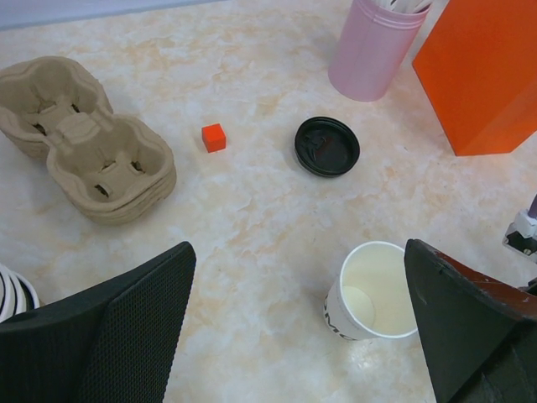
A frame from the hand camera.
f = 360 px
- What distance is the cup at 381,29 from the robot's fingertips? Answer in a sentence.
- The distance from the fingertips to the cup at 381,29 is 43.0 cm.
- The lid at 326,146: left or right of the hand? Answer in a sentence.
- To line up with the lid at 326,146, the gripper must shift right.
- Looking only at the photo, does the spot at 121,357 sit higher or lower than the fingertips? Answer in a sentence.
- In the photo, the spot at 121,357 appears lower than the fingertips.
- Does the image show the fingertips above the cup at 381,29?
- Nope.
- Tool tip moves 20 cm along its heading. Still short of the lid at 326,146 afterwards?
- yep
